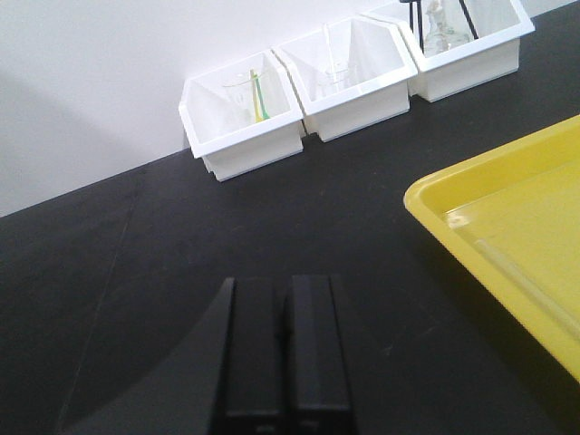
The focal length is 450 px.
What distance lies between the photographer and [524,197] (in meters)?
0.383

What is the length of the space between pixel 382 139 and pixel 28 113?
58.2cm

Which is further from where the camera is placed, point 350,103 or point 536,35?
point 536,35

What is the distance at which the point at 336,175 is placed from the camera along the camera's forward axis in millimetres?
533

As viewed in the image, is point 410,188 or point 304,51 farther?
point 304,51

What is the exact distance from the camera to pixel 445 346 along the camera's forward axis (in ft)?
0.938

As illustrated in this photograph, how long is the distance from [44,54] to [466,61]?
2.080 feet

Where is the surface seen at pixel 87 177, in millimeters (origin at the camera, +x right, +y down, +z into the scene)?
(-348, -40, 811)

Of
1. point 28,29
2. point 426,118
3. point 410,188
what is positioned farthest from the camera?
point 28,29

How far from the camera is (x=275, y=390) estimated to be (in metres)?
0.078

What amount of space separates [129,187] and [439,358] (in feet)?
1.913

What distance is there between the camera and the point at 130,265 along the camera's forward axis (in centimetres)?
51.3

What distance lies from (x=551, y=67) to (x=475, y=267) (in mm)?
437

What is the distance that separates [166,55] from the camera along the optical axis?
2.433 ft

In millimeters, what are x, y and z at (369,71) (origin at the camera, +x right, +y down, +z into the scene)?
(142, -204, 711)

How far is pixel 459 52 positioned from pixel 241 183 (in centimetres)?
33.1

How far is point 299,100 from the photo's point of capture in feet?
1.993

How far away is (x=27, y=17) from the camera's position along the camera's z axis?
2.262 ft

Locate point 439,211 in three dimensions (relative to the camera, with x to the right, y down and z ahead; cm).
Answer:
(14.0, 1.1, 39.4)

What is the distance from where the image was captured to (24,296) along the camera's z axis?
531 mm

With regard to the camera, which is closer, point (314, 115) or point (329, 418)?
point (329, 418)

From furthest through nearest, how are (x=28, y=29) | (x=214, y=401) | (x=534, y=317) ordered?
(x=28, y=29) > (x=534, y=317) > (x=214, y=401)

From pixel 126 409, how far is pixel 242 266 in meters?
0.374
